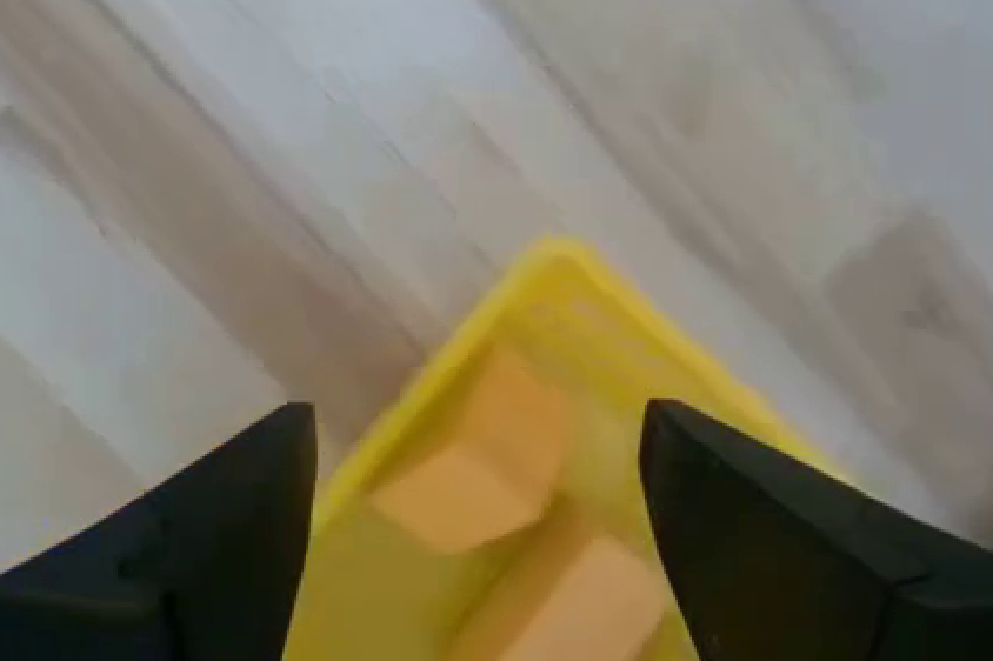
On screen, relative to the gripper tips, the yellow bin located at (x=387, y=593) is lower.
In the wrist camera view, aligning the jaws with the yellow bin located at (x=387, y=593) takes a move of 0.7 inches left and 3.7 inches down.
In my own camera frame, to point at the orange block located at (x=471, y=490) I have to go down.
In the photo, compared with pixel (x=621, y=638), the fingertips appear higher.
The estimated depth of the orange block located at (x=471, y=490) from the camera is 7.4 inches.
